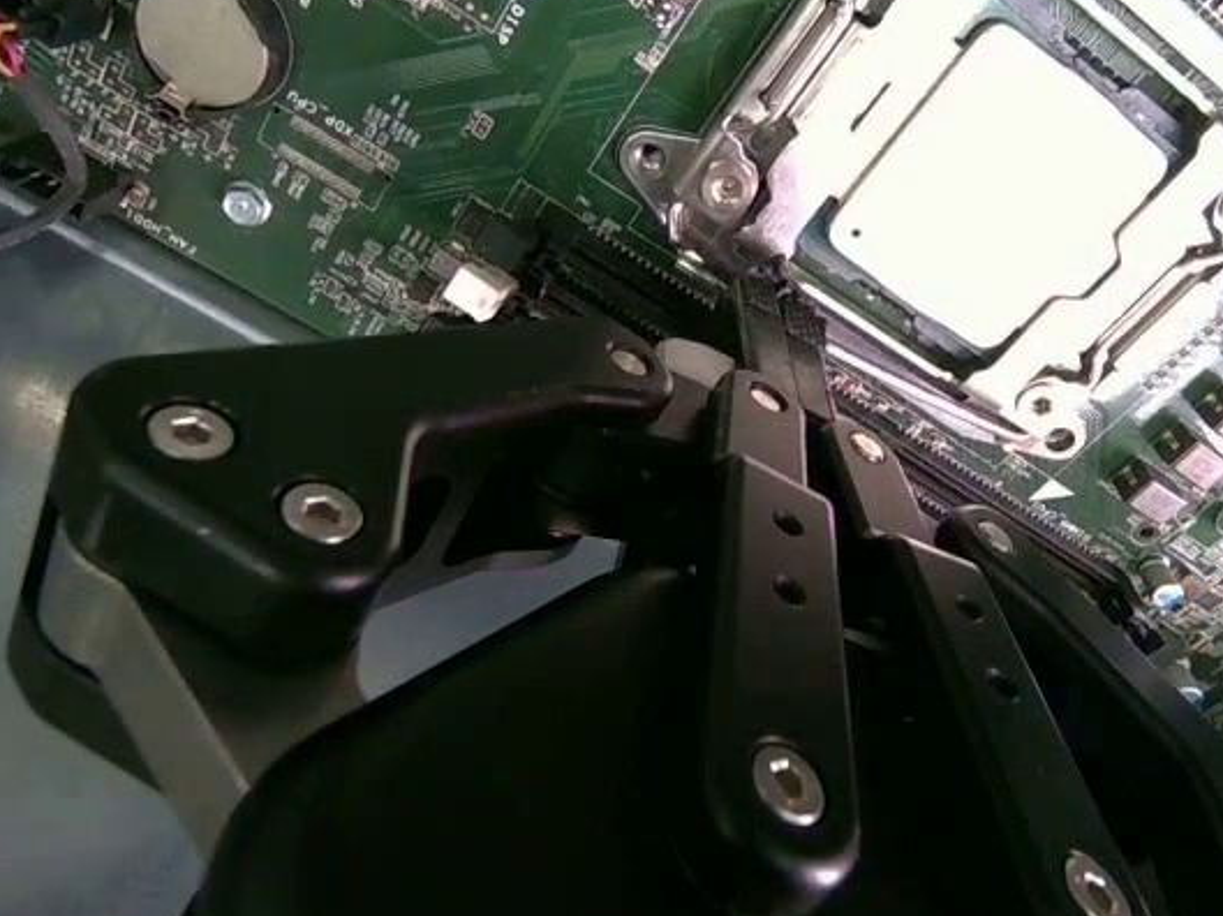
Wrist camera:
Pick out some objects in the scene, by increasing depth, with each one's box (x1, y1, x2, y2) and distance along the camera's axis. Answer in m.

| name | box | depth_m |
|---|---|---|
| silver screw | [751, 745, 825, 828] | 0.064 |
| silver screw | [280, 481, 365, 546] | 0.072 |
| silver screw | [146, 405, 236, 463] | 0.073 |
| silver screw | [701, 160, 758, 210] | 0.146 |
| silver screw | [633, 143, 666, 176] | 0.151 |
| silver screw | [222, 183, 273, 227] | 0.154 |

